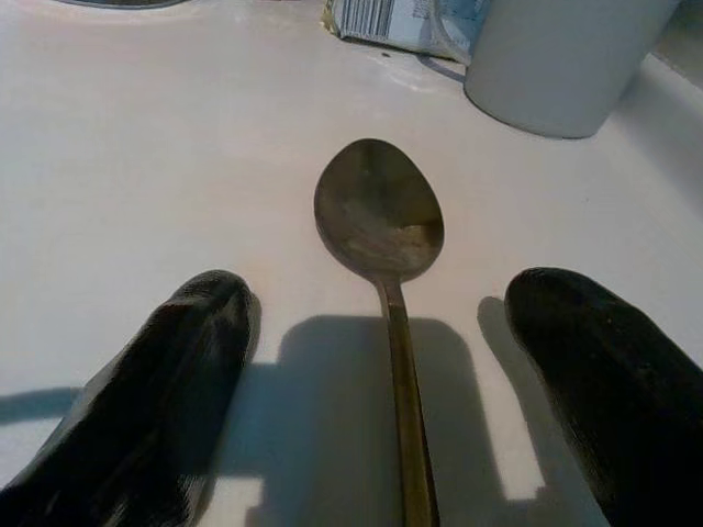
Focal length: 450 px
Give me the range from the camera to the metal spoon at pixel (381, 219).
13.8 cm
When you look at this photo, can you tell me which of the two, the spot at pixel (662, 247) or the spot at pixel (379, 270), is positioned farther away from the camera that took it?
the spot at pixel (662, 247)
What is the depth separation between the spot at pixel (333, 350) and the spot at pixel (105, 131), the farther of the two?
5.4 cm
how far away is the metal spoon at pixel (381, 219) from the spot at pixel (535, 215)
7.3 cm
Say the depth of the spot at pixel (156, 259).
12.2 cm
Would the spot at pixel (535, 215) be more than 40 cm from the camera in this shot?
no
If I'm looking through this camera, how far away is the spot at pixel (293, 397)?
9.9 cm
